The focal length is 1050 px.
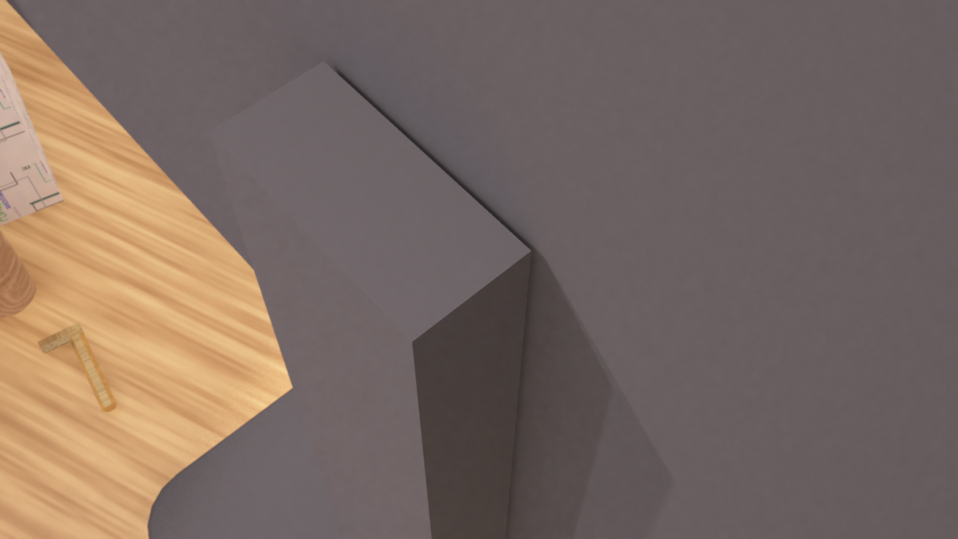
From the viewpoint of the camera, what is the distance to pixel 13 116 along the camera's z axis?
461 mm

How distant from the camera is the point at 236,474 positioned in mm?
431

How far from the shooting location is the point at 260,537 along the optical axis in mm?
417

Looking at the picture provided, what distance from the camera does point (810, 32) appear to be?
0.317 ft

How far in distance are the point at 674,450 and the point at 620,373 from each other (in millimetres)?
16

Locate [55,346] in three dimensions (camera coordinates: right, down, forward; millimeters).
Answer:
(-190, 34, 469)

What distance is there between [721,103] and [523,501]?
0.169 metres

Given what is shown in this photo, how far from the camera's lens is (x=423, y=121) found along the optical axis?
175mm

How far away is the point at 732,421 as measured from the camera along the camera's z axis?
153mm

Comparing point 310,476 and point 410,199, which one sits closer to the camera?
point 410,199

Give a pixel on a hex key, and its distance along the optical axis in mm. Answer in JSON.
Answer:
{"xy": [84, 361], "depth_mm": 463}

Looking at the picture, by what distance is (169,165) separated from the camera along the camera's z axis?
0.360 metres

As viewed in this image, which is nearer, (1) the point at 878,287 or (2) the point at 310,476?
(1) the point at 878,287

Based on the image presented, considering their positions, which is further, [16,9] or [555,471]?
[16,9]

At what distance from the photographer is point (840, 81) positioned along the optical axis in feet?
0.320

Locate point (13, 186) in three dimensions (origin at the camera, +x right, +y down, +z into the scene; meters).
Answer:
(-0.219, -0.039, 0.492)

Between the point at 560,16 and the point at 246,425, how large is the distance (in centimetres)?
34.8

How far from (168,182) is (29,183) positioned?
0.210 ft
